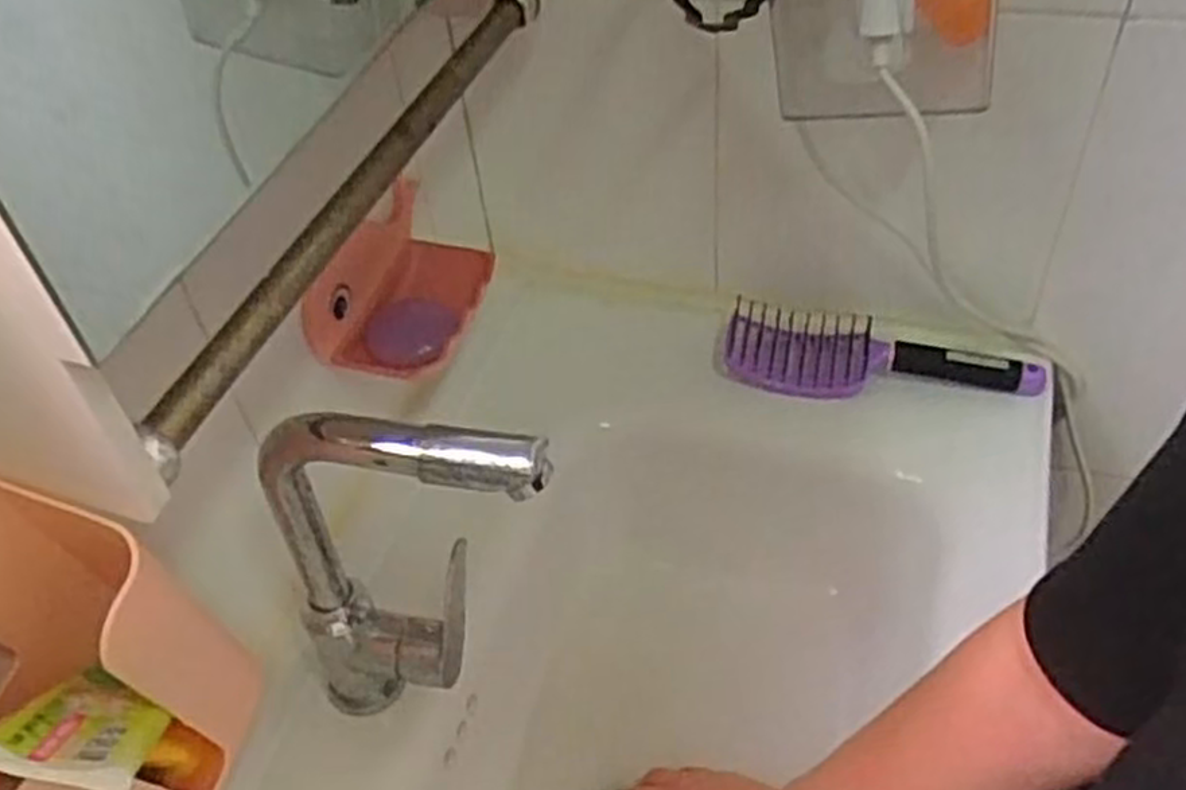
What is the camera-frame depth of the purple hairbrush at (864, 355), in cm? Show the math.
Opposite edges: (719, 341), (1047, 389)
Real size across the view: about 26.3 cm
Size in pixels = sqrt((1047 - 719)^2 + (389 - 341)^2) = 331 px
Focal length: about 1000 px
Distance = focal length * real size / size in pixels = 1000 * 26.3 / 331 = 79.5 cm
